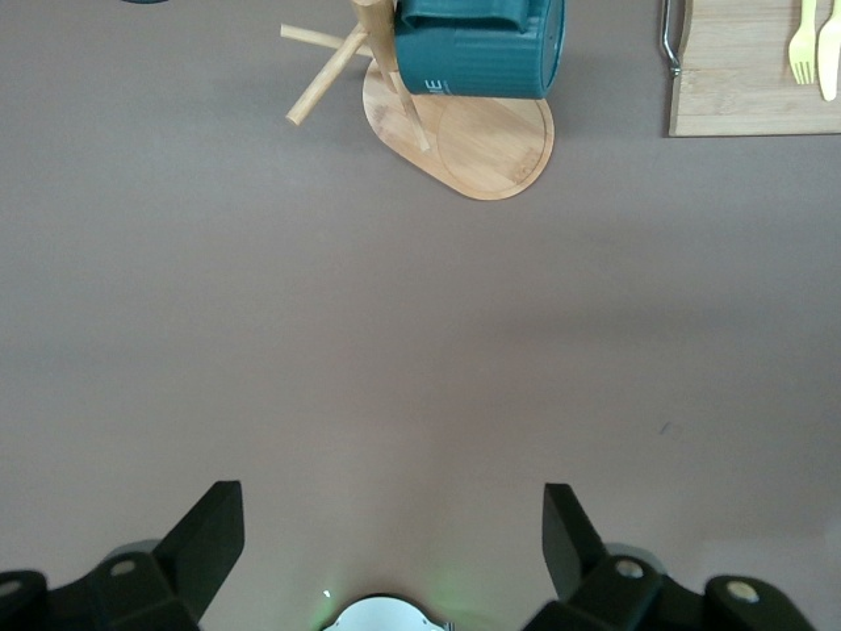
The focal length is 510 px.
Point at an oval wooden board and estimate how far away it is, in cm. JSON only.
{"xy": [489, 154], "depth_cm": 56.4}
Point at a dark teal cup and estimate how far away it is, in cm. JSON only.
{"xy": [460, 46], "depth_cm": 31.7}
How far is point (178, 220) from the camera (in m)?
0.59
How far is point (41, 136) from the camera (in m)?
0.57
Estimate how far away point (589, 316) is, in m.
0.62
